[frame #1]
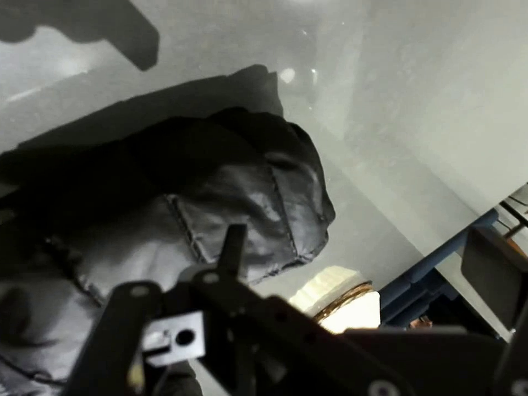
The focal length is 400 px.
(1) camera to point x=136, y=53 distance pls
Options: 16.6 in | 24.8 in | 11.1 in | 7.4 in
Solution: 7.4 in
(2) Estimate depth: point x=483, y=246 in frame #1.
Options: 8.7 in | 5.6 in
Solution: 5.6 in
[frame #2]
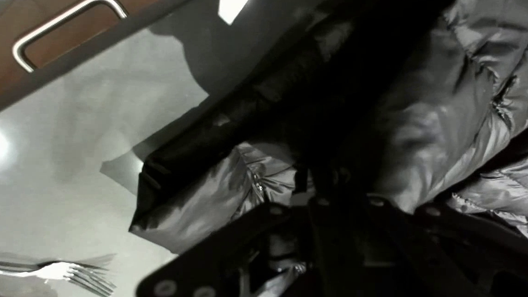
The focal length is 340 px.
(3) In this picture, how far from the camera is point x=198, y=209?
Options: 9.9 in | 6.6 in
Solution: 9.9 in
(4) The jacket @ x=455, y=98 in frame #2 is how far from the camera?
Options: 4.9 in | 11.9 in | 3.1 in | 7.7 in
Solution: 7.7 in
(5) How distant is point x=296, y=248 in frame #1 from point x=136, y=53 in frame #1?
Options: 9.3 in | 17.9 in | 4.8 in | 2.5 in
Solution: 4.8 in
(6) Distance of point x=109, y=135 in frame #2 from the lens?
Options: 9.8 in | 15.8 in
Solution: 9.8 in
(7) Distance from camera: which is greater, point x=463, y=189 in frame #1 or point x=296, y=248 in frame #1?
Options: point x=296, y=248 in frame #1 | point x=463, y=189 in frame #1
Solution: point x=463, y=189 in frame #1
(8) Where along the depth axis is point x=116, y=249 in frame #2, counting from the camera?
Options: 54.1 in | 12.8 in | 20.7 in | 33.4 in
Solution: 12.8 in
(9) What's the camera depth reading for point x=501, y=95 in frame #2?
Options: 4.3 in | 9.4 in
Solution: 9.4 in
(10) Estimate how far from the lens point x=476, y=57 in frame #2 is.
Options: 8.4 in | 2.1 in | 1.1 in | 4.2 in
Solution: 8.4 in
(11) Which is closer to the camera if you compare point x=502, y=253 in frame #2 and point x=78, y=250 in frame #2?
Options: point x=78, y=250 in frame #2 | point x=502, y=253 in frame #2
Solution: point x=502, y=253 in frame #2
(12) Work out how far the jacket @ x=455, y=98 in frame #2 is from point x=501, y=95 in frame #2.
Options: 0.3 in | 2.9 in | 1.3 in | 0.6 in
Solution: 2.9 in
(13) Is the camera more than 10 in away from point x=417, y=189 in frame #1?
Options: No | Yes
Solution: Yes
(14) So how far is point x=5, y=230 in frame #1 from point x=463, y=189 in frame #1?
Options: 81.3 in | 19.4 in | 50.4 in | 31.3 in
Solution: 31.3 in
